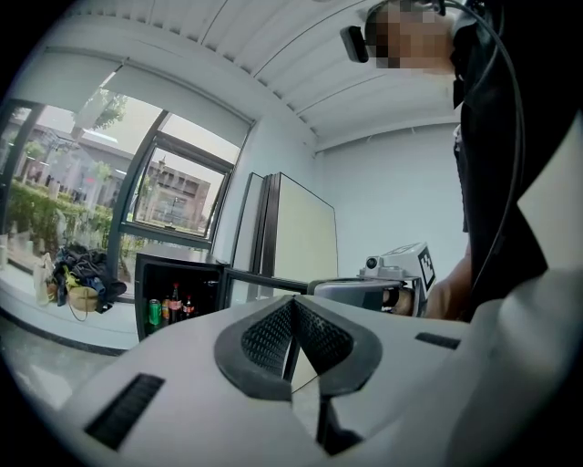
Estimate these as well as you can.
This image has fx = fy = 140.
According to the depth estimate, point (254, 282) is 53 cm from the camera.
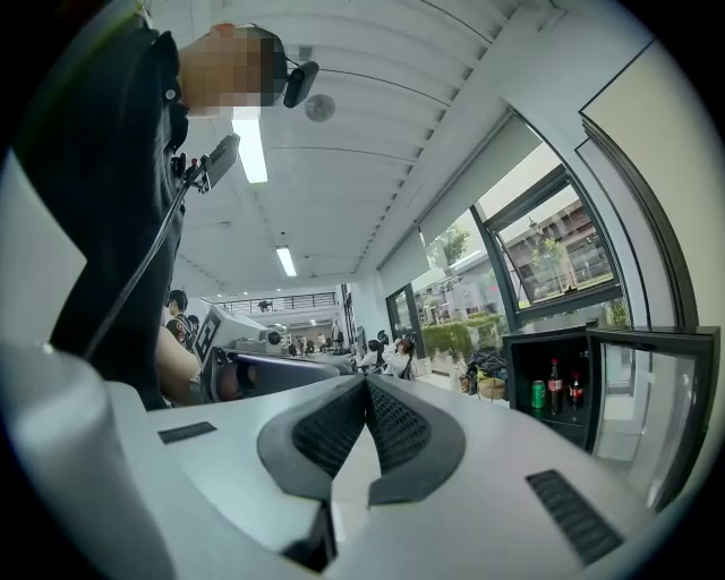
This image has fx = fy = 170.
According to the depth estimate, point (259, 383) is 13 cm from the camera.
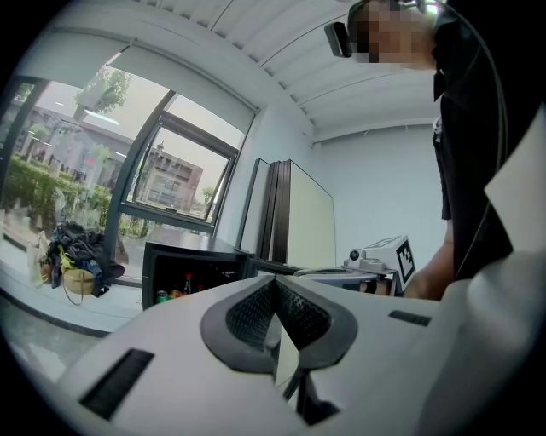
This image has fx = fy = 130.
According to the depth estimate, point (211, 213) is 124 cm from the camera.
